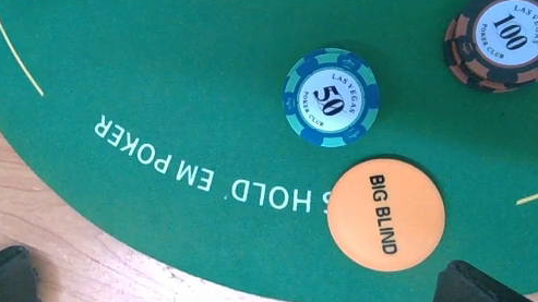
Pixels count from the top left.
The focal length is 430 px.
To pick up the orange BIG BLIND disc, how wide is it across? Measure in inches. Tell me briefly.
Around 1.9 inches across.
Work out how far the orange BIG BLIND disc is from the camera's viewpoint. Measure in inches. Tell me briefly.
Around 7.3 inches.
